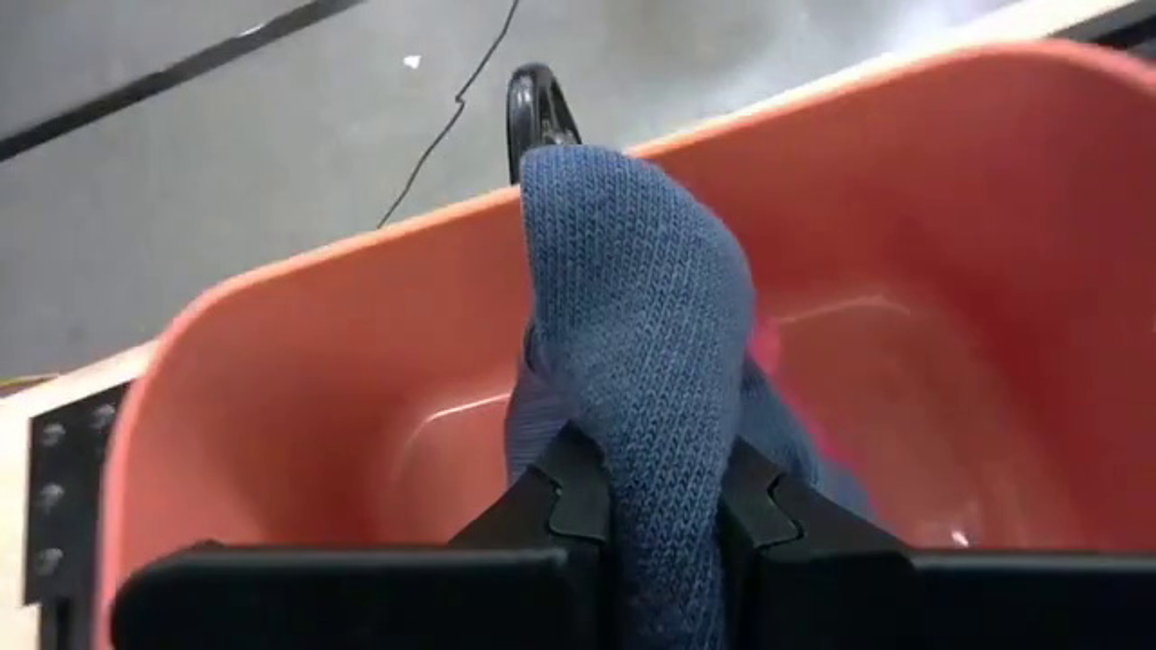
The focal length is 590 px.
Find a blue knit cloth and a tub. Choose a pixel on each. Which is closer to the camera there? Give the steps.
Blue knit cloth: at (633, 325), depth ≈ 8.2 cm
Tub: at (291, 387), depth ≈ 15.2 cm
Compare the depths: 8.2 < 15.2
Closer: blue knit cloth
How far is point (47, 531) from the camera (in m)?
0.182
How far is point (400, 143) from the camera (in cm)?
135.9
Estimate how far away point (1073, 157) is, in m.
0.104
